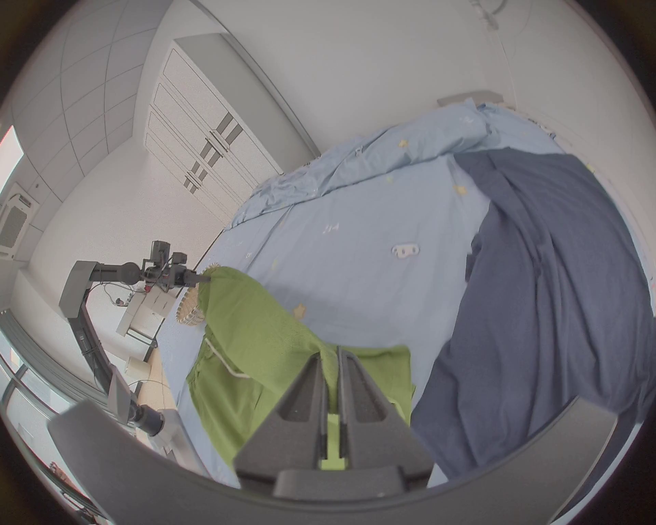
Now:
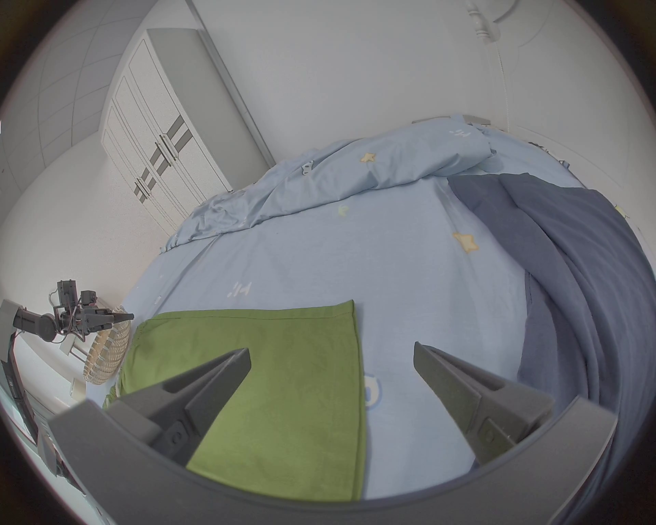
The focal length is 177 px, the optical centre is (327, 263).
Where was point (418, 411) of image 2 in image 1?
[437, 252]
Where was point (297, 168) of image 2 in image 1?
[351, 151]
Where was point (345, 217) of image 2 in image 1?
[392, 182]
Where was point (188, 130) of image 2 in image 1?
[237, 125]
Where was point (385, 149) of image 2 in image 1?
[414, 136]
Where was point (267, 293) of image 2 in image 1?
[352, 225]
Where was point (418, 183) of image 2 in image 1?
[437, 158]
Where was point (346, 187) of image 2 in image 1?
[390, 164]
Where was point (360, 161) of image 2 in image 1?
[398, 145]
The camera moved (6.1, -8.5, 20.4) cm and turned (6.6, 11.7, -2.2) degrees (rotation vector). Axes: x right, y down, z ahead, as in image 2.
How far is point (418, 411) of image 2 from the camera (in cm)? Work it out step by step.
In image 1: (437, 252)
Lens distortion: too large to triangulate
Depth by eye: about 9.4 cm
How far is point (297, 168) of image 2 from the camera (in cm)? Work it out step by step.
In image 1: (351, 151)
Lens distortion: too large to triangulate
Depth by eye: about 47.4 cm
